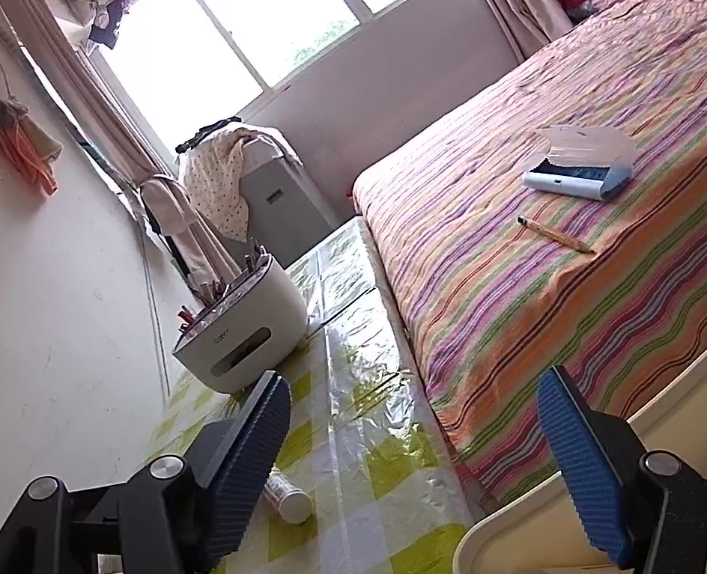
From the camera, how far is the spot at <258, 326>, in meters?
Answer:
0.622 m
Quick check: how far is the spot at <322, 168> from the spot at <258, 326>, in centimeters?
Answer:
231.2 cm
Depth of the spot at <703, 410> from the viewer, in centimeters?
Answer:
19.7 cm
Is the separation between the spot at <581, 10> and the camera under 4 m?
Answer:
Yes
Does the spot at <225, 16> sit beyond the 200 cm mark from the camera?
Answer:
Yes
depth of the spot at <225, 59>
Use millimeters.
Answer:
2561 mm
